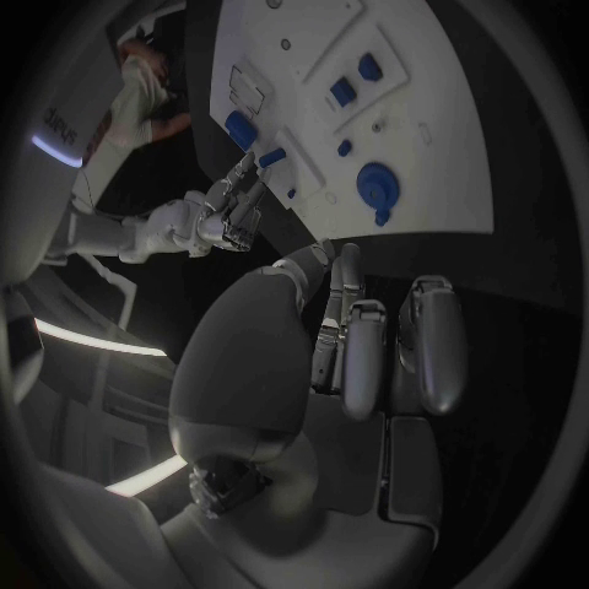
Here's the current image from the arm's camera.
### What is the distance between the camera and pixel column 324, row 219?
[a] 94 mm
[b] 180 mm
[c] 348 mm
[d] 670 mm
c

### Pixel column 302, row 222 closer than 300 mm to the lens?
[a] No
[b] Yes
a

### Determine whether pixel column 362, row 239 is positioned farther from the camera than pixel column 300, row 171.
[a] Yes
[b] No
a

### How far back from the lens is pixel column 339, row 144?
[a] 96 mm
[b] 187 mm
b

